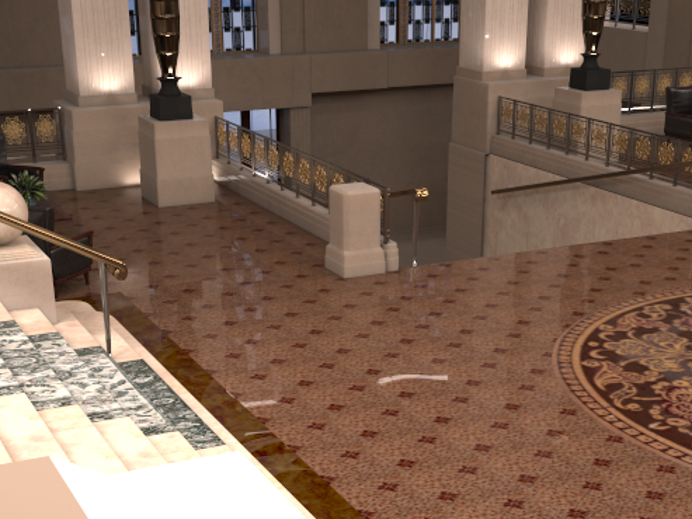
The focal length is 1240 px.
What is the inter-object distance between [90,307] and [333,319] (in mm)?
2057

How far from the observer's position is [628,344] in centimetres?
1008

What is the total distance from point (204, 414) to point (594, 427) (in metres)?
2.71

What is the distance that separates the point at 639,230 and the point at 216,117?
18.0 feet

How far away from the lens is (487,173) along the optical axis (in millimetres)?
18329

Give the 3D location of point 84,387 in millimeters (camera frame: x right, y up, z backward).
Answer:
(-1663, -814, -7888)

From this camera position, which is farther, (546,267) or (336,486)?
(546,267)

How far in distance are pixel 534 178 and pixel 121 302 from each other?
7.68 meters

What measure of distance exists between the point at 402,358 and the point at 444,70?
16.3 metres

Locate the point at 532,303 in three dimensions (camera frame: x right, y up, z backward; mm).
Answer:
(1674, -397, -11165)

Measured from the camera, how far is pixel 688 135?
18342 millimetres

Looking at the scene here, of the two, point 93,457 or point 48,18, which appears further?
point 48,18

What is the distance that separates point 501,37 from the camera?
60.0 feet

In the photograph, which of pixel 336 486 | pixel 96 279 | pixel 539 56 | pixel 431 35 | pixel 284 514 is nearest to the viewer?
pixel 284 514

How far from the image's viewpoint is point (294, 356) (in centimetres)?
980

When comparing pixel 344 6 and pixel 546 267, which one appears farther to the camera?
pixel 344 6

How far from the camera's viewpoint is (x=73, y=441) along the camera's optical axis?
6.73 meters

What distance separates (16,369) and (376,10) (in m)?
18.0

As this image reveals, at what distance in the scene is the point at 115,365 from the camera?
28.7ft

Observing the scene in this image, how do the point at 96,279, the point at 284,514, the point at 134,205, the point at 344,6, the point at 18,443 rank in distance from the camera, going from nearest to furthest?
the point at 284,514
the point at 18,443
the point at 96,279
the point at 134,205
the point at 344,6

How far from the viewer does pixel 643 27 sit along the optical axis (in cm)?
2354

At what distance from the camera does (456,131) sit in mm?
18978

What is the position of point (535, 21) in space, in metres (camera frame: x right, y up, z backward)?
(2.76, 3.40, -18.83)
